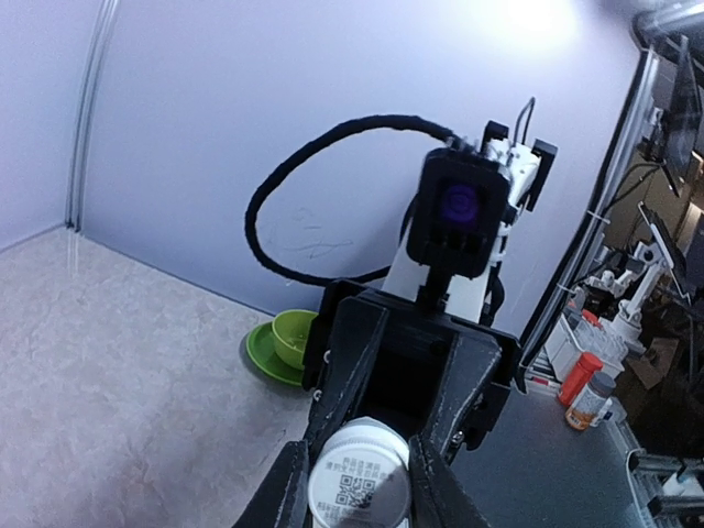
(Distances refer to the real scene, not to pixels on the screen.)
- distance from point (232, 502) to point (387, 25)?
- 69.1 cm
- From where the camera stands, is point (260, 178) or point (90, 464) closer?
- Point (90, 464)
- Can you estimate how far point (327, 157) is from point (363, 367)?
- 56.0 cm
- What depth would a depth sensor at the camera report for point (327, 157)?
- 64.5 cm
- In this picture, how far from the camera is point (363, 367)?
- 13.1 cm
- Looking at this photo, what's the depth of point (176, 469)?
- 33.3 cm
